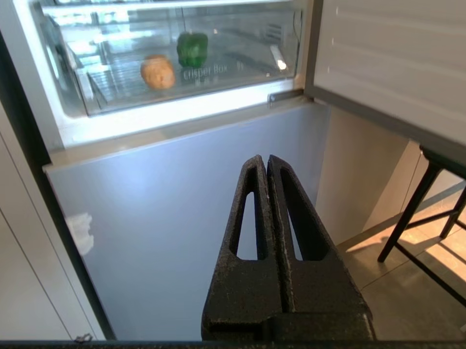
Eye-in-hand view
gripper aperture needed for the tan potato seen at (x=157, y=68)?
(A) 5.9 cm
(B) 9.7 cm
(A) 5.9 cm
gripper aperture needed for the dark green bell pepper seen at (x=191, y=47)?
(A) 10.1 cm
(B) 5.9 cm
(B) 5.9 cm
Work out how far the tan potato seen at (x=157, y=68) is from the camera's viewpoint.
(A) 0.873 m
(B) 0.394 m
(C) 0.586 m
(C) 0.586 m
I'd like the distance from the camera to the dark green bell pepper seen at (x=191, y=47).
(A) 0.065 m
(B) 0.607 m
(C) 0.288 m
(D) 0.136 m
(B) 0.607 m
